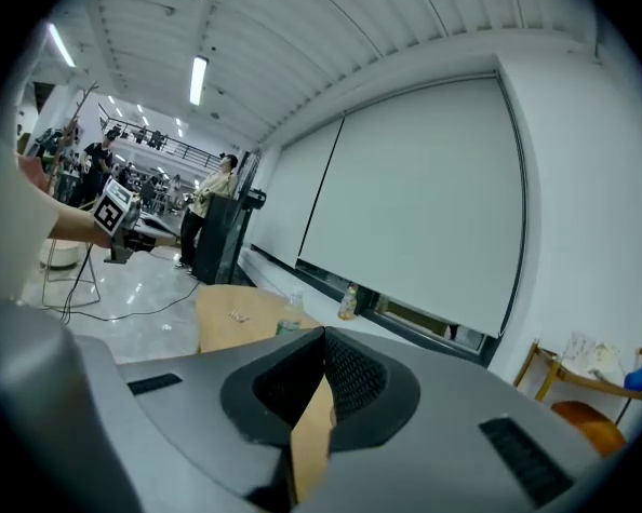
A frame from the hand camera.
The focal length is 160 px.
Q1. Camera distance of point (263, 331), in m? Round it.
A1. About 0.55 m from the camera.

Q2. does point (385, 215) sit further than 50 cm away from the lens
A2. yes

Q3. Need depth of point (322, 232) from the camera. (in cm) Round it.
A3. Roughly 156 cm from the viewpoint.

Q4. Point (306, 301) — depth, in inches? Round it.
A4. The depth is 49 in.

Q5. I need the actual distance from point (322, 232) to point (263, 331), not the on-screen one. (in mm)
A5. Somewhere around 1145 mm.

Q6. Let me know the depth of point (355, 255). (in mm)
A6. 1239 mm.

